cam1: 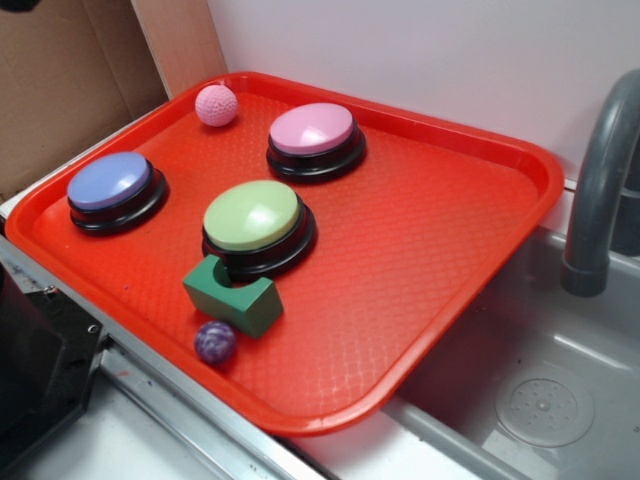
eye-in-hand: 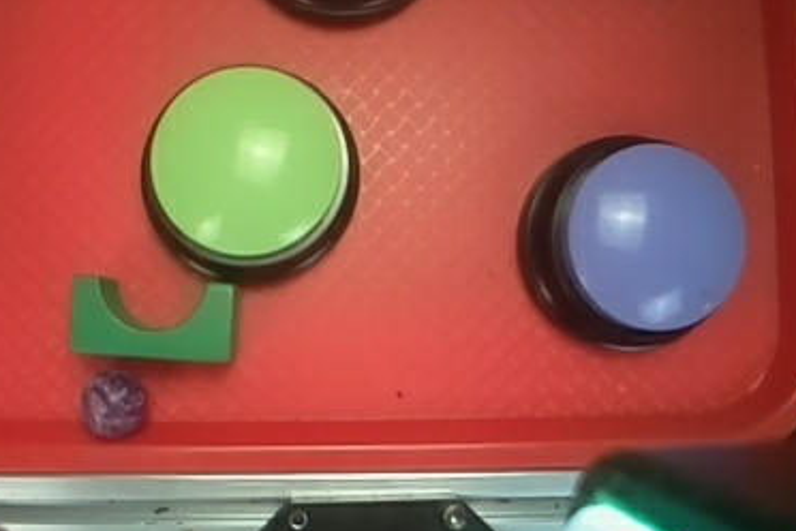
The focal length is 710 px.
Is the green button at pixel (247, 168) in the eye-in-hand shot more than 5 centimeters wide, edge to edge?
Yep.
